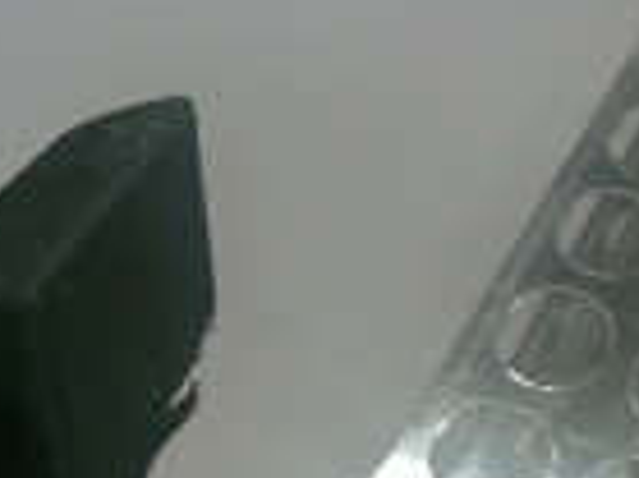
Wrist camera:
distance pixel (494, 117) and pixel (301, 241)
a) 0.006 metres
b) 0.067 metres
c) 0.014 metres
d) 0.031 metres
b) 0.067 metres
Is pixel (498, 135) less than 0.4 metres out from the lens?
a) Yes
b) No
a) Yes
depth from camera for pixel (103, 62)
a) 0.340 metres
b) 0.100 metres
c) 0.184 metres
a) 0.340 metres
Depth of pixel (305, 471) from the viewer?
a) 0.023 metres
b) 0.236 metres
c) 0.049 metres
d) 0.108 metres
b) 0.236 metres
I'd like the distance from the camera to pixel (301, 241).
a) 0.277 metres
b) 0.148 metres
a) 0.277 metres
How far does the camera sit from pixel (526, 195)?
a) 0.056 metres
b) 0.123 metres
c) 0.270 metres
d) 0.026 metres
c) 0.270 metres
what is distance of pixel (494, 117) to the camera
a) 0.178 metres
b) 0.290 metres
b) 0.290 metres
